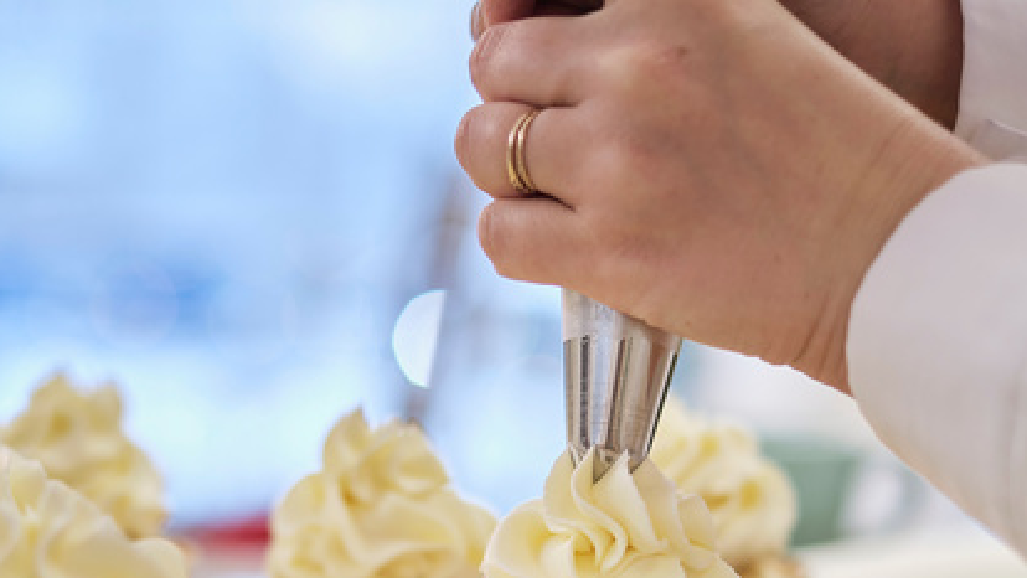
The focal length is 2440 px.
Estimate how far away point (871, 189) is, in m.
0.462
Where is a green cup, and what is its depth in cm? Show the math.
Position in the image: (839, 484)
Opposite edges: (762, 450), (916, 512)
Span in the image = sqrt((916 - 762)**2 + (512 - 450)**2) = 166 px
Real span ~ 7.4 cm
Distance from the camera = focal length * real span / span in the image = 2440 * 7.4 / 166 = 108.8 cm
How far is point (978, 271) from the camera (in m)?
0.439
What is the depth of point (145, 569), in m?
0.482
